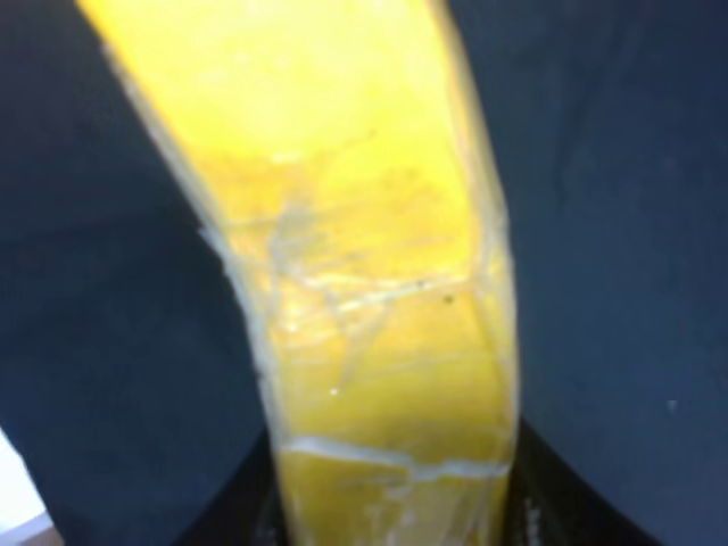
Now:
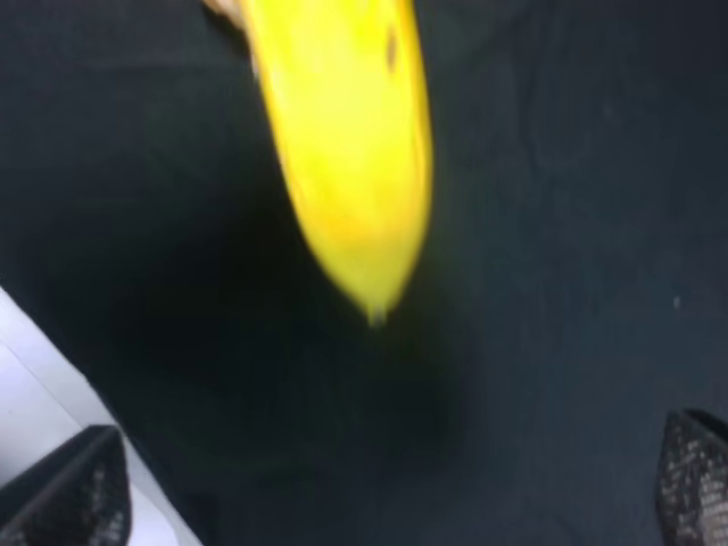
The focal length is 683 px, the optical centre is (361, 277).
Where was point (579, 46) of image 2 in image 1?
[663, 89]
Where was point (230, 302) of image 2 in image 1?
[140, 310]
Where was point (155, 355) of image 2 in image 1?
[31, 355]
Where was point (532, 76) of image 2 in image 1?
[593, 115]
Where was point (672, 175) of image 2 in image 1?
[716, 274]
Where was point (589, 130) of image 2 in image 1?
[640, 199]
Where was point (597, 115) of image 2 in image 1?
[655, 183]
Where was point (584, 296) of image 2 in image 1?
[569, 387]
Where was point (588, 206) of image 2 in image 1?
[608, 288]
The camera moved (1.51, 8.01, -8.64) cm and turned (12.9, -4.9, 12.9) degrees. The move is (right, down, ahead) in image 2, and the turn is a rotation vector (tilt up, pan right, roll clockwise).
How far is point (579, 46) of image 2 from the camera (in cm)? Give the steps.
In image 1: (663, 89)
Lens distortion: small
Corrected for the turn = (663, 89) rotated by (-12.9, 4.9, -12.9) degrees = (686, 174)
Shift in y = 174 − 46 = 128 px
Pixels from centre = 174 − 277 = -103 px
Depth = (focal length × move down − pixels from centre × move ahead) ÷ shift = (683 × 8.01 − (-103) × (-8.64)) ÷ 128 = (5470.83 − 889.92) ÷ 128 = 4580.91 ÷ 128 = 35.8 cm
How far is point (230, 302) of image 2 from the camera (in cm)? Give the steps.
In image 1: (140, 310)
Lens distortion: small
Corrected for the turn = (140, 310) rotated by (-12.9, 4.9, -12.9) degrees = (225, 509)
Shift in y = 509 − 302 = 207 px
Pixels from centre = 509 − 277 = 232 px
Depth = (focal length × move down − pixels from centre × move ahead) ÷ shift = (683 × 8.01 − 232 × (-8.64)) ÷ 207 = (5470.83 − (-2004.48)) ÷ 207 = 7475.31 ÷ 207 = 36.1 cm
